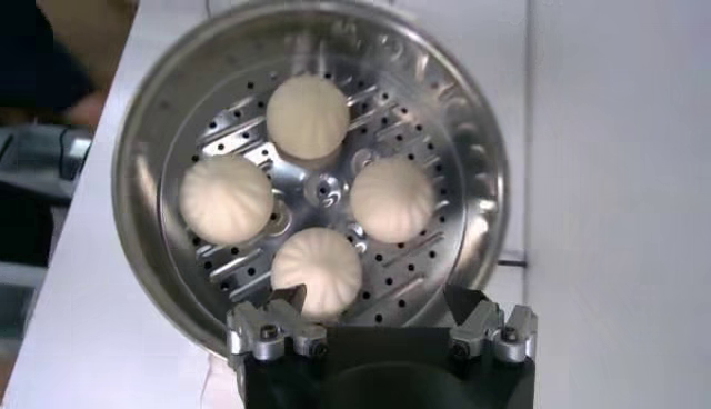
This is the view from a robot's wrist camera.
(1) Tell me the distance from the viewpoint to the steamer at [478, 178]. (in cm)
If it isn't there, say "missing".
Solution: 32.5 cm
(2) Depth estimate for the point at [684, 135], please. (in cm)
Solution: 32.5 cm
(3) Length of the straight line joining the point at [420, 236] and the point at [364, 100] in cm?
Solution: 14.6 cm
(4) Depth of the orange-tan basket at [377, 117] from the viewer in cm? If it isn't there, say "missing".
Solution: missing
